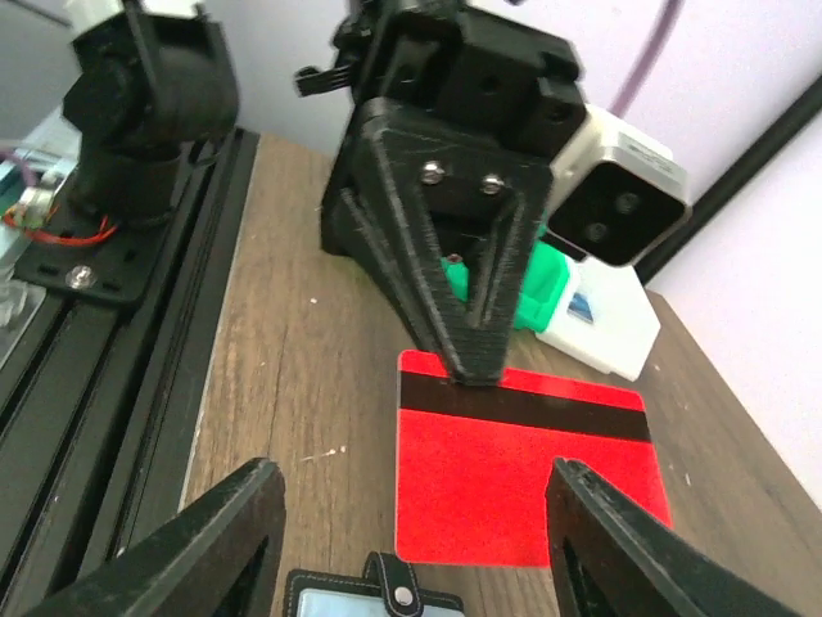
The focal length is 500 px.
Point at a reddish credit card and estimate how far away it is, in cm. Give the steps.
Location: (478, 449)
Edge pixels: (531, 566), (536, 373)
Apparent size = √((536 − 531)² + (566 − 373)²) = 193 px
Physical size ≈ 5.2 cm
Depth = focal length × physical size ÷ apparent size = 500 × 5.2 ÷ 193 = 13.5 cm
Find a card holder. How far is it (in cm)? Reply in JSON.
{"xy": [387, 590], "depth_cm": 24.8}
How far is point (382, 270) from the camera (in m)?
0.159
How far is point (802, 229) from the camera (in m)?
0.686
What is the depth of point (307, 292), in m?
0.424
